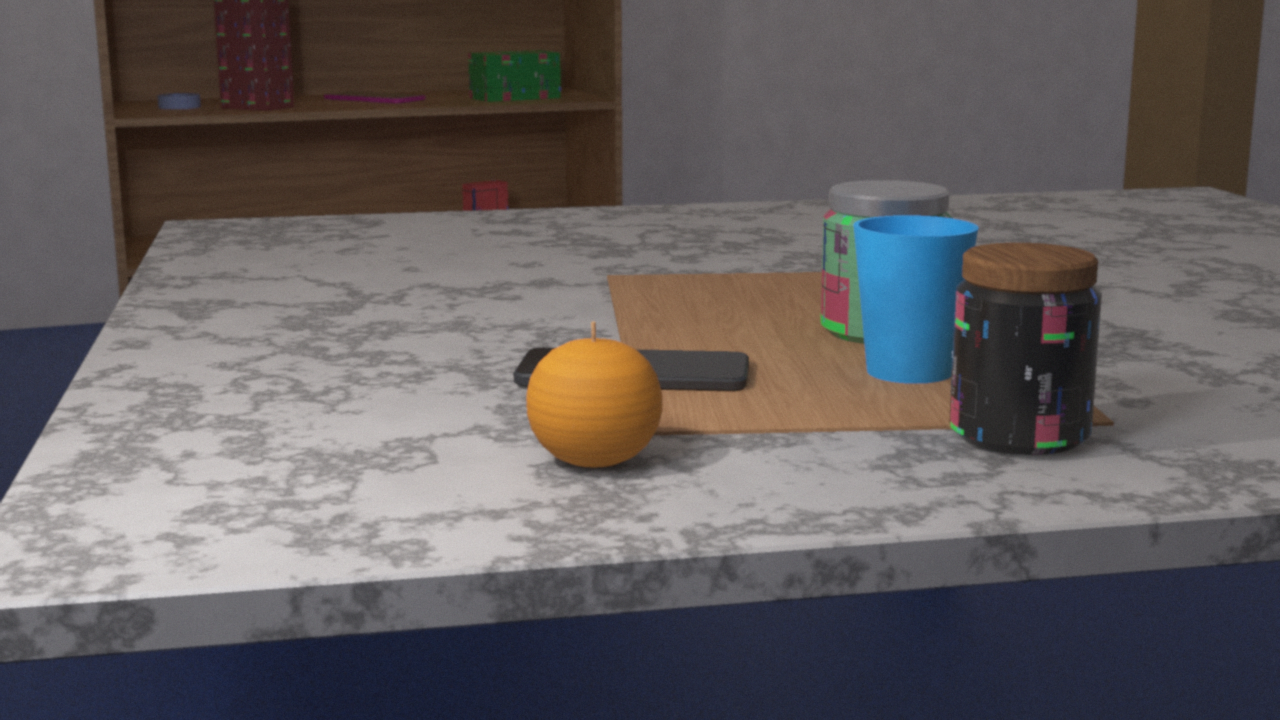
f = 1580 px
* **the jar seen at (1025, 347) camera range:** 81.8 cm
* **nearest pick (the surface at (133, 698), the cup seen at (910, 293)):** The cup seen at (910, 293)
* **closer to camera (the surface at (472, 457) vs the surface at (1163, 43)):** The surface at (472, 457)
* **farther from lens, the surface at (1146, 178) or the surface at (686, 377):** The surface at (1146, 178)
